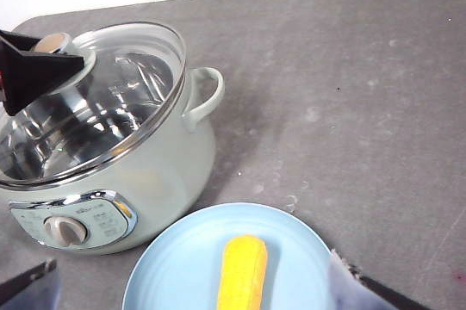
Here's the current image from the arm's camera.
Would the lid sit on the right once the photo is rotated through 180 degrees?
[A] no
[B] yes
B
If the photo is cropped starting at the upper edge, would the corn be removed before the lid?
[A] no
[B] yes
A
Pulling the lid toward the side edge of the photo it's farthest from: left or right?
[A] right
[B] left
A
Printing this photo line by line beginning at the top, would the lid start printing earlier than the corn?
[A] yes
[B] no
A
